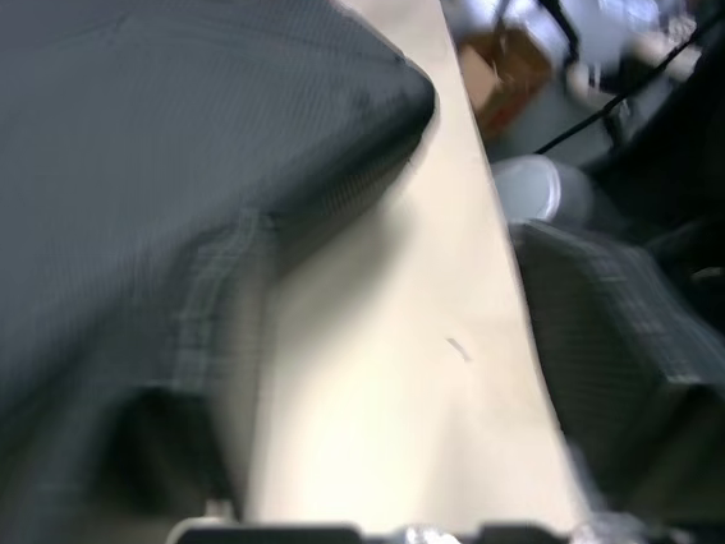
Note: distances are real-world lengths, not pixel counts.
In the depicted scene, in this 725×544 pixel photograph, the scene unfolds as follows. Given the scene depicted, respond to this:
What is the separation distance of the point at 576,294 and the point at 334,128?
9.0cm

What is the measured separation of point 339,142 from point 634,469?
0.104 m

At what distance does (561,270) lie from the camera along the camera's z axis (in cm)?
7.8

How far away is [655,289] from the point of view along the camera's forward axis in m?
0.068

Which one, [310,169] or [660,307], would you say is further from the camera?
[310,169]

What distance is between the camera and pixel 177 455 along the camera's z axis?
6.1 centimetres

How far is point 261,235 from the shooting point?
85 millimetres

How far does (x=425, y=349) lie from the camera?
16.7 centimetres

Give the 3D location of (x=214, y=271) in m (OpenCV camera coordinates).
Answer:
(-0.020, 0.000, 0.068)

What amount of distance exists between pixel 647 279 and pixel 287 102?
0.109 metres

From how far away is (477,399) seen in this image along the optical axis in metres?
0.161

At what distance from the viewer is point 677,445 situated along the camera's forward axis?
0.203 feet

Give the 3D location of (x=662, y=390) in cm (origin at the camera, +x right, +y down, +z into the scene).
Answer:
(3.6, 1.4, 5.9)

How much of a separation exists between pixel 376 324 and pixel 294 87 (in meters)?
0.078

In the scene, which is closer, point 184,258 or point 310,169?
point 184,258

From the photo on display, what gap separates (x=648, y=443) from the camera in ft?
0.208

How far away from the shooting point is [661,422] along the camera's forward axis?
61mm

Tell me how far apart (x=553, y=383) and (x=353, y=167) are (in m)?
0.083

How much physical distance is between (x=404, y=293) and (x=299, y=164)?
6.5 cm

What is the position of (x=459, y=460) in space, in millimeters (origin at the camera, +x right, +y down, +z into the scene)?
(29, 56, 149)
